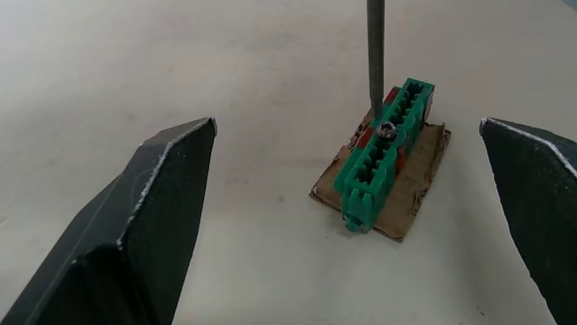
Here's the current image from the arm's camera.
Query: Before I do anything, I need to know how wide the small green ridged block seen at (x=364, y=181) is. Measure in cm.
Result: 1.3 cm
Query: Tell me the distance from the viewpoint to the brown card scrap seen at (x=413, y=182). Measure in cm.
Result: 11.0 cm
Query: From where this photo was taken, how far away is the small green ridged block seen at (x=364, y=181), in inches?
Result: 4.0 in
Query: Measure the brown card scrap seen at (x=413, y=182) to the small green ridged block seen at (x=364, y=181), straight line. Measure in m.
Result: 0.017 m
